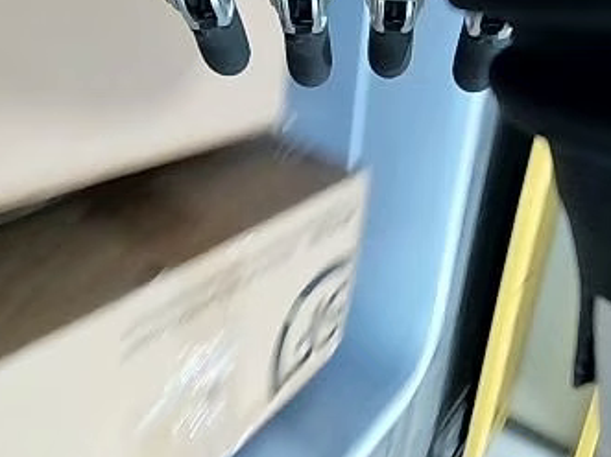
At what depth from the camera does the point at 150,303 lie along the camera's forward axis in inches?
8.28

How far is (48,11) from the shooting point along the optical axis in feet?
0.581

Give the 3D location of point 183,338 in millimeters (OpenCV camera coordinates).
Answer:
(-48, 43, 234)

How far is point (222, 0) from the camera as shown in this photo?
134 millimetres

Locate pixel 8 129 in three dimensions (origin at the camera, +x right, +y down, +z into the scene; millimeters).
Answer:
(-92, -31, 184)

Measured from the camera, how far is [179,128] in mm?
246

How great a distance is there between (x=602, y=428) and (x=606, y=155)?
43mm

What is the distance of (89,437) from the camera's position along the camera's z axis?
21.3 cm

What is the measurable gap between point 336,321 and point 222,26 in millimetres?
234

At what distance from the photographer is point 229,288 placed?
0.807 feet

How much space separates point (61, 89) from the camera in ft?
0.630

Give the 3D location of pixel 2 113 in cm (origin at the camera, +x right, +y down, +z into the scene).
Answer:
(-9.2, -3.5, 18.1)

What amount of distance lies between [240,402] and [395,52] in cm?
19.5

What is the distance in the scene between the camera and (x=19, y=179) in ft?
0.639

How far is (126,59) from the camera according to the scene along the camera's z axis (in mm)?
206
